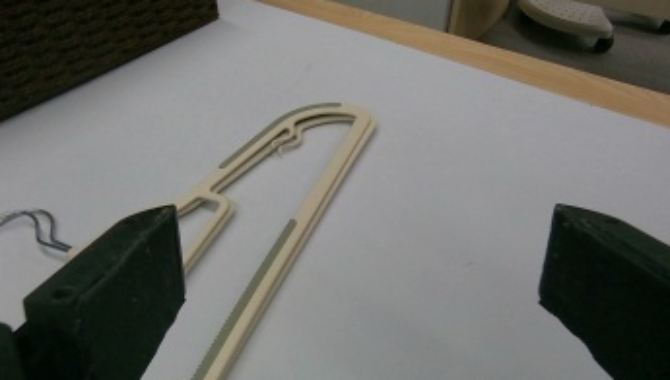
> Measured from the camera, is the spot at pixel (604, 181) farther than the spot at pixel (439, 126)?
no
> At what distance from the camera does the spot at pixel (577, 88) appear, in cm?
43.0
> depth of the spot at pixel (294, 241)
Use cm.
26.7
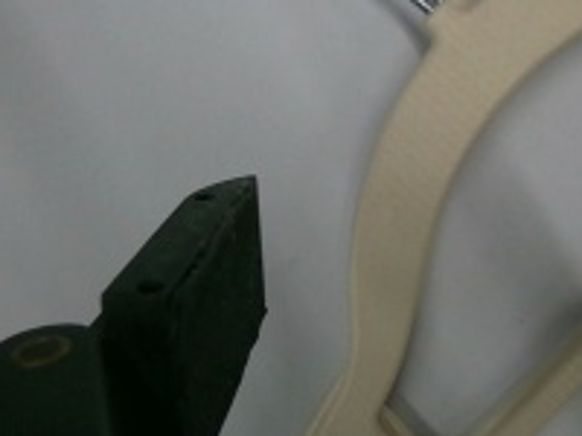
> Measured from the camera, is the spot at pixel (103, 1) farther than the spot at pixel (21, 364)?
yes
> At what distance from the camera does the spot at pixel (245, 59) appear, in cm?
14.5
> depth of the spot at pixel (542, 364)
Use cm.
13.4
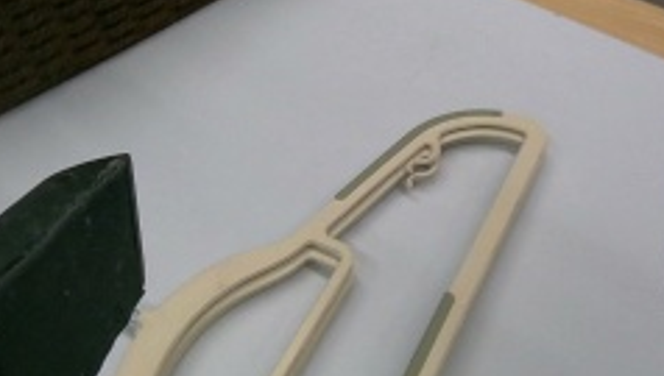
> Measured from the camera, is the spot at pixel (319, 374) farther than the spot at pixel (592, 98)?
no
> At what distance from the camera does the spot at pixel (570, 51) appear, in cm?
42.0
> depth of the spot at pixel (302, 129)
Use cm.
38.0
